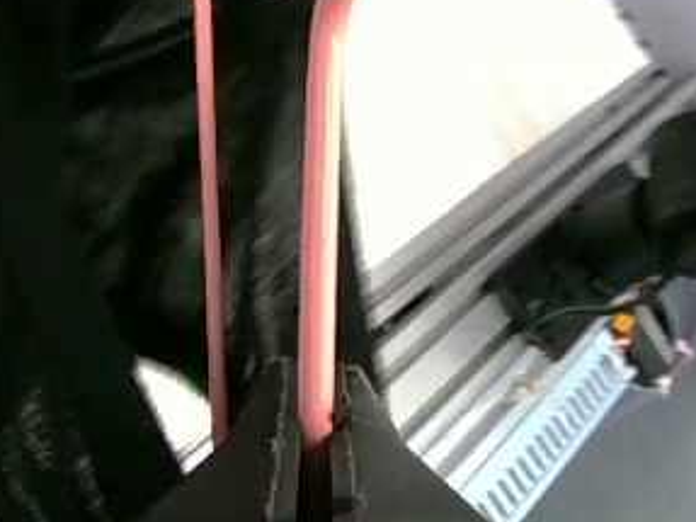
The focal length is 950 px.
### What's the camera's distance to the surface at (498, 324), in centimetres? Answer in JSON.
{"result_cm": 59.3}

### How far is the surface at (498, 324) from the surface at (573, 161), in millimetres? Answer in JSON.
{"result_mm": 171}

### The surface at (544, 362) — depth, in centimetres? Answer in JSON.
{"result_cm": 60.4}

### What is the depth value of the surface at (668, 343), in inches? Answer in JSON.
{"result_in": 26.4}

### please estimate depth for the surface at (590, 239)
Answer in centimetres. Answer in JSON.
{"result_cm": 62.2}

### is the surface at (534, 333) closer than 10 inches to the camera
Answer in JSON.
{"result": false}

